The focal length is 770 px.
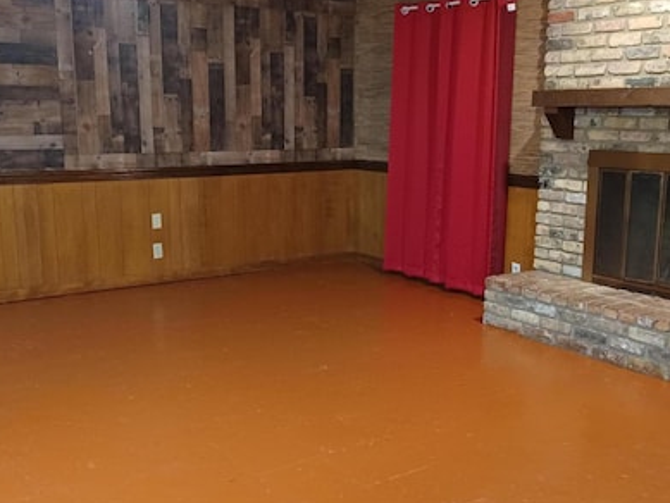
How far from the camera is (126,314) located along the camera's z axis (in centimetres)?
488

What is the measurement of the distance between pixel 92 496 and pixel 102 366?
1.37 metres

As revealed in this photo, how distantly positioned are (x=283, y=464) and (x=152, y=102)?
349 centimetres

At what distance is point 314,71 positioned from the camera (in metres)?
6.35

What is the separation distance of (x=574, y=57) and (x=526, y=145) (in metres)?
0.67

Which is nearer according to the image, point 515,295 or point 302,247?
point 515,295

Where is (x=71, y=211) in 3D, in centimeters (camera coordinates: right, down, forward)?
(-184, -28, 531)

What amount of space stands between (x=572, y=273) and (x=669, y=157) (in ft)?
3.05

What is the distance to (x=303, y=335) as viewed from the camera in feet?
14.7

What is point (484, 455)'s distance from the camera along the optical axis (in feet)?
9.67

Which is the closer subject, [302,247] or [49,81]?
[49,81]

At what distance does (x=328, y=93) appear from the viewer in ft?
21.2

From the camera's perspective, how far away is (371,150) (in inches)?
259

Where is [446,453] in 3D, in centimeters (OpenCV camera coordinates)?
(43, 78, 296)

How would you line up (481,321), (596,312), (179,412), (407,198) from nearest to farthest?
(179,412), (596,312), (481,321), (407,198)

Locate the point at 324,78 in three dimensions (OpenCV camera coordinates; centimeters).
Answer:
(-9, -144, 642)

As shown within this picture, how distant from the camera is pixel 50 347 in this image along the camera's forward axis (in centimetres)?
420

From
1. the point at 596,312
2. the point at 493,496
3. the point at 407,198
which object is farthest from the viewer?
the point at 407,198

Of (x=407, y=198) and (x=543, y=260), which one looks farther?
(x=407, y=198)

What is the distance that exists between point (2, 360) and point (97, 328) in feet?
2.26

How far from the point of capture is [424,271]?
5.81m

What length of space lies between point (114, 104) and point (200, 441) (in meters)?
3.15

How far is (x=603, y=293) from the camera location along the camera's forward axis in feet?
14.3
